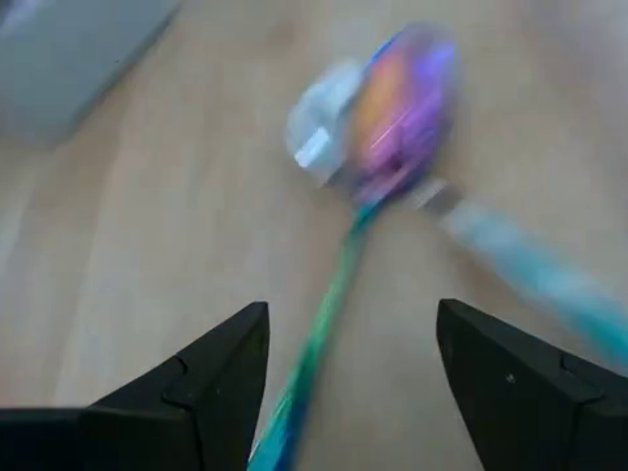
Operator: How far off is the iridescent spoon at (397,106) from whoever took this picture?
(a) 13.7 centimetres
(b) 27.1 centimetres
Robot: a
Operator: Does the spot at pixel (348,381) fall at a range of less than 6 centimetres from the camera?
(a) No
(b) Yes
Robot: a
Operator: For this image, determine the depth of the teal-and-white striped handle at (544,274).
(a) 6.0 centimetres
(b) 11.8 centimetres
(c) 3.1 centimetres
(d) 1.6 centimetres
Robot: b
